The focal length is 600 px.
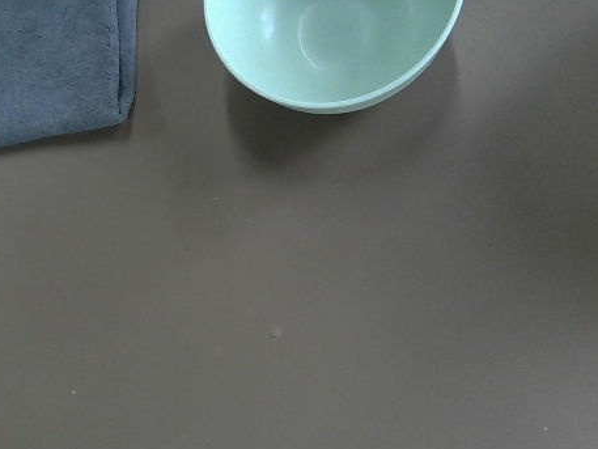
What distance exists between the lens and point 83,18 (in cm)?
38.8

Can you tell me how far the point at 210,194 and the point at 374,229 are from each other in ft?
0.331

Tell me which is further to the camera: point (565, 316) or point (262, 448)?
point (262, 448)

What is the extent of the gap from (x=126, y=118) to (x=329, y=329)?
184 millimetres

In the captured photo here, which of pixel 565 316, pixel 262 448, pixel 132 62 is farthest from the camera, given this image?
pixel 132 62

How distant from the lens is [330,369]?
33.2cm

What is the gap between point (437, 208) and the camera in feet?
1.087

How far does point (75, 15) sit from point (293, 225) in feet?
0.672

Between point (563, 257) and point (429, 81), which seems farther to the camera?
point (429, 81)

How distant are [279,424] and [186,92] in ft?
0.673

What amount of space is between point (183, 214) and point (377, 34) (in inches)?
6.07

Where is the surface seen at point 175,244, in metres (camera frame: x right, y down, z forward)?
(-0.074, 0.012, 0.362)

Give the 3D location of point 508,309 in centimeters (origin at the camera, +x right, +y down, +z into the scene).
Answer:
(10.7, 4.4, 31.7)

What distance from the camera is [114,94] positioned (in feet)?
1.207

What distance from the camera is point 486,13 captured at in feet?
1.117

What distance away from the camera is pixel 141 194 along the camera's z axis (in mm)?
372

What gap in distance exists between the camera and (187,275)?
0.358 meters

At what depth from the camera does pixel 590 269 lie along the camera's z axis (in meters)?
0.311

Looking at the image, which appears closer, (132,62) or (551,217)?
(551,217)

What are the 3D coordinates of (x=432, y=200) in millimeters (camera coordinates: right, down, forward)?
(73, -13, 333)

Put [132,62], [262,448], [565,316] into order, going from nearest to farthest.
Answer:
[565,316]
[262,448]
[132,62]

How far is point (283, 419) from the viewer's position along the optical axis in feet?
1.095

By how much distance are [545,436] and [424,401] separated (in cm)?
5.9
